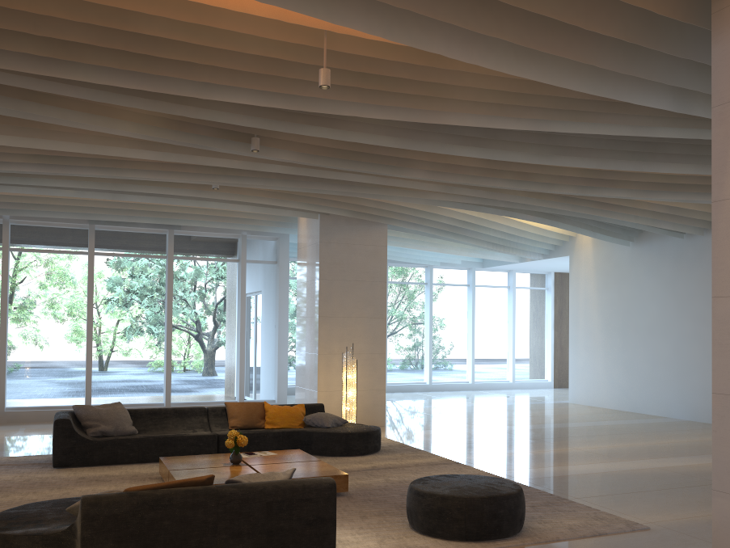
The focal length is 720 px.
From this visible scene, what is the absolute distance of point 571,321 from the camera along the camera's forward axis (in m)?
16.8

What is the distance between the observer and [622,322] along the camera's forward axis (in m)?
15.3

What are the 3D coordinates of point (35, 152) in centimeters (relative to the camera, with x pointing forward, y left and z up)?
(857, 385, 142)

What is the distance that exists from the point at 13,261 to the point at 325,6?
10.3 metres

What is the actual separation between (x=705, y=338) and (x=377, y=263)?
6366 millimetres

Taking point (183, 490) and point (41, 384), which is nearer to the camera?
point (183, 490)

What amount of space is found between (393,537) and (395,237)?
10390mm

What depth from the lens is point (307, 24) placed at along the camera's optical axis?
5512 mm

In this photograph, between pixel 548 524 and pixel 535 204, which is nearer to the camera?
pixel 548 524

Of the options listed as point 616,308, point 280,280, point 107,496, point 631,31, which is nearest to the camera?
point 107,496

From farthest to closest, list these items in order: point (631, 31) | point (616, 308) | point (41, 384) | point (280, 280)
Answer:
point (616, 308) > point (280, 280) > point (41, 384) > point (631, 31)

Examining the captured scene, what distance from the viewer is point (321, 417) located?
9693mm

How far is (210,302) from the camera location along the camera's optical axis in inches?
550

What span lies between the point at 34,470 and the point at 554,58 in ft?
22.9

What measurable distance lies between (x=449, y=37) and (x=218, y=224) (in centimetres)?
891

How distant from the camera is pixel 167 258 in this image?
1354 cm

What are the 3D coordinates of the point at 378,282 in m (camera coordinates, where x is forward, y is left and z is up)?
(12.44, -0.24, -0.15)

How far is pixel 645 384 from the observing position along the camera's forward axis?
14566 millimetres

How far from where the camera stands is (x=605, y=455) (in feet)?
31.1

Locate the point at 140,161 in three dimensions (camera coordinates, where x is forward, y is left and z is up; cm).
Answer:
(890, 274, 137)

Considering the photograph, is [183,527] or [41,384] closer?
[183,527]

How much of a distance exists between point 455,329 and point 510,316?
6.00 ft

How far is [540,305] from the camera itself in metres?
21.6
